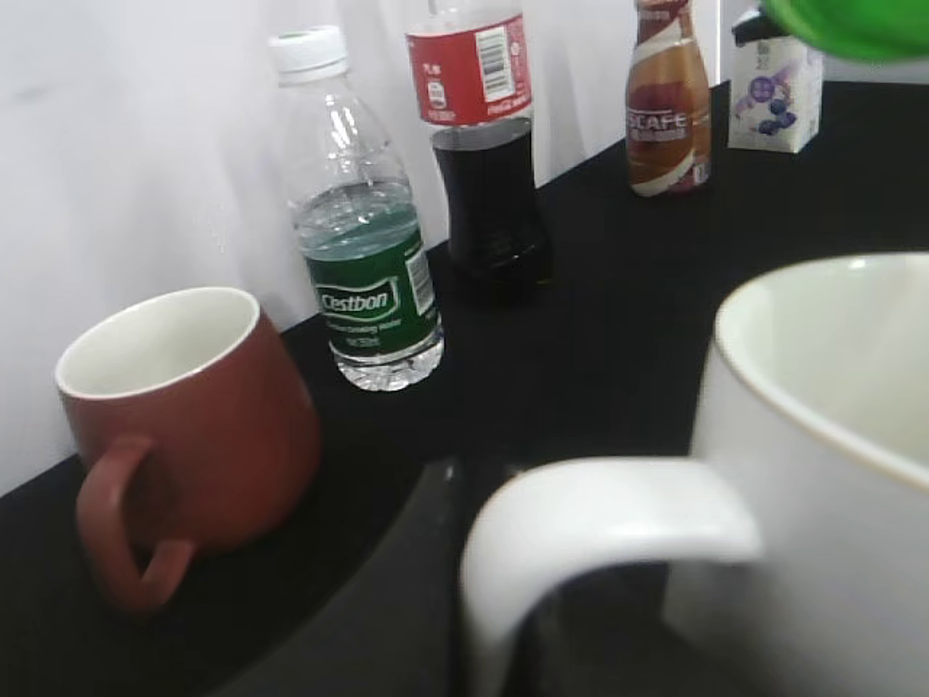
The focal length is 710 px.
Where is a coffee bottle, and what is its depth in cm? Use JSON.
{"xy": [669, 87], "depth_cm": 45.3}
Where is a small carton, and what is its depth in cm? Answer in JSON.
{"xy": [772, 127], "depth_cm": 52.7}
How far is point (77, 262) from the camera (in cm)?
35.4
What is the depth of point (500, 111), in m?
0.334
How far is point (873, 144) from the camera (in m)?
0.514
